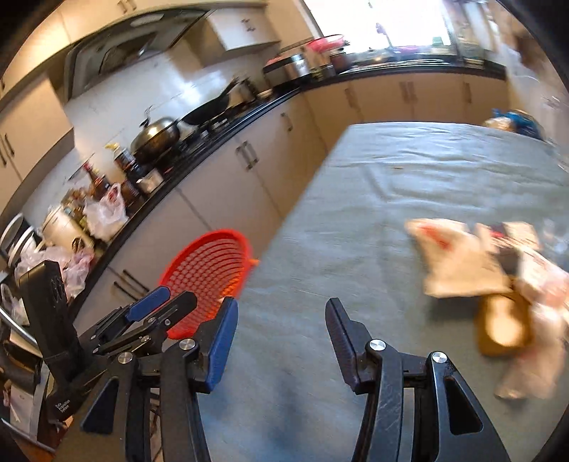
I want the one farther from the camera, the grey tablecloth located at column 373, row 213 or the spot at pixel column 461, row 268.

the grey tablecloth located at column 373, row 213

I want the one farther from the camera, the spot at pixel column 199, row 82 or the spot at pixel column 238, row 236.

the spot at pixel column 199, row 82

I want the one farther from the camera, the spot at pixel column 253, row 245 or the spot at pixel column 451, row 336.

the spot at pixel column 253, row 245

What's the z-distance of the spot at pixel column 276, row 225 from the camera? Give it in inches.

48.8 inches

